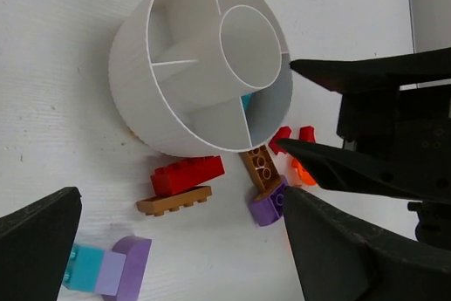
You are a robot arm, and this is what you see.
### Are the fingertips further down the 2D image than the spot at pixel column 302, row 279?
No.

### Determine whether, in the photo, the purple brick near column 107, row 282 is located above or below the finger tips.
In the photo, the purple brick near column 107, row 282 is below the finger tips.

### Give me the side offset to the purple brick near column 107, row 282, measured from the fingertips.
That's 59 mm left.

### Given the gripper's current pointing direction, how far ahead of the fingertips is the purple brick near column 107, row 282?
7 mm.

